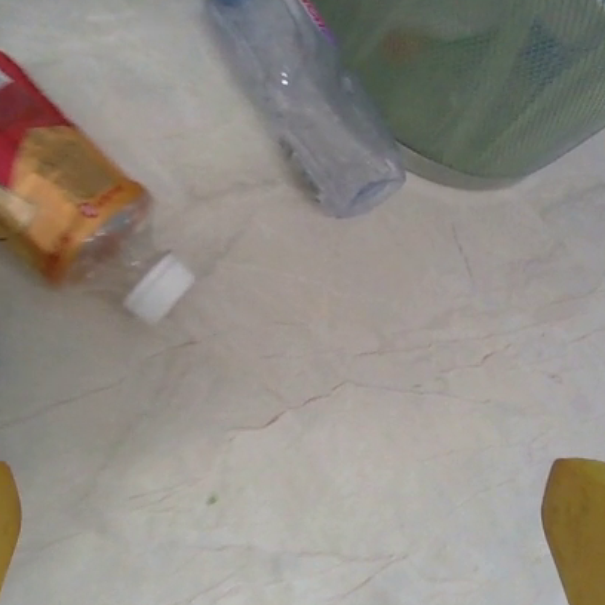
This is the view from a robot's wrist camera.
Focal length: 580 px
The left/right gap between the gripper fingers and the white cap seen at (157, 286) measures 2in to the left.
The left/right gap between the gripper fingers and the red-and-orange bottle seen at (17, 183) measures 4in to the left.
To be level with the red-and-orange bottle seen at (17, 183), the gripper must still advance 6in.
